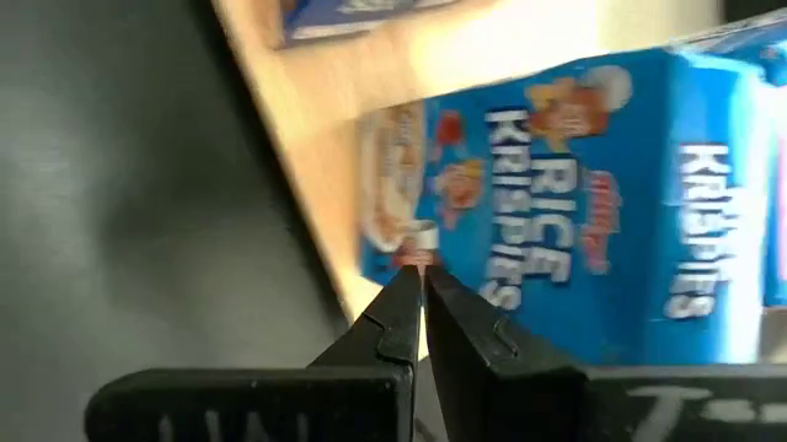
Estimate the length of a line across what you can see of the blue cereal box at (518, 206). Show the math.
Physical size ≈ 12.6 cm
Edge pixels: (362, 206), (765, 206)
Size in the image = 765 - 362 = 403 px
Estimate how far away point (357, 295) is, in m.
0.18
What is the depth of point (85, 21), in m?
0.16
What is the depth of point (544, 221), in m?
0.11
